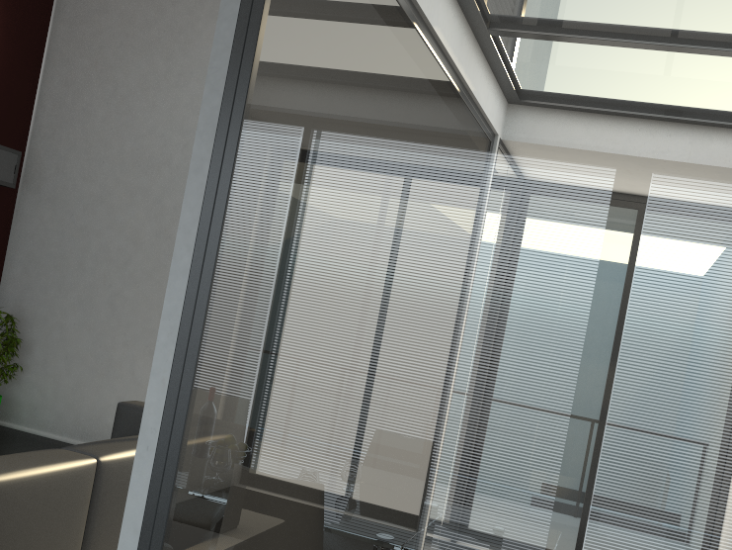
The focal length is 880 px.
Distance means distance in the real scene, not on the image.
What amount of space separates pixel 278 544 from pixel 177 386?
1.38ft

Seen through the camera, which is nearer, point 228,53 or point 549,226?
point 549,226

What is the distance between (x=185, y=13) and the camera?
7341 mm

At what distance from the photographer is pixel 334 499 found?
1863 millimetres

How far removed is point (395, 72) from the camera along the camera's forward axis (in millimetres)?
1911

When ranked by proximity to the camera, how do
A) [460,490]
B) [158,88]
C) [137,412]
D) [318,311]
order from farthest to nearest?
[158,88] > [137,412] > [318,311] > [460,490]

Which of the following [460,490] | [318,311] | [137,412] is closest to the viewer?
[460,490]

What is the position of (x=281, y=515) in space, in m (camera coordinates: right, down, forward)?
(-0.19, 0.52, 1.90)

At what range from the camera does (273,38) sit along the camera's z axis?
79.0 inches

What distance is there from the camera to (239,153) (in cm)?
200

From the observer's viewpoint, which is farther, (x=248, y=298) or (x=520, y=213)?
(x=248, y=298)

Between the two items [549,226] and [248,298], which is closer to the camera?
[549,226]

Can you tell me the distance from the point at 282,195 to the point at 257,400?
0.46 meters

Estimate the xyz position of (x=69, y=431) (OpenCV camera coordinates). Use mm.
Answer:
(-2470, 1306, 7308)

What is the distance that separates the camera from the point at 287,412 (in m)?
1.91

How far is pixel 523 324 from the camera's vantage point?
1779 mm

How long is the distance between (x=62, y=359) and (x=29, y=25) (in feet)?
9.25

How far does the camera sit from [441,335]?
1.83m

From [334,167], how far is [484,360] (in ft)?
1.75

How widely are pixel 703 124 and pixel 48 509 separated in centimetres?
308

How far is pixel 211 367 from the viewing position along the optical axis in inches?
77.8

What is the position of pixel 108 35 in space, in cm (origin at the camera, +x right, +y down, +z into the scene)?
(-218, -202, 754)

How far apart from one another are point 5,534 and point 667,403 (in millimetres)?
2772
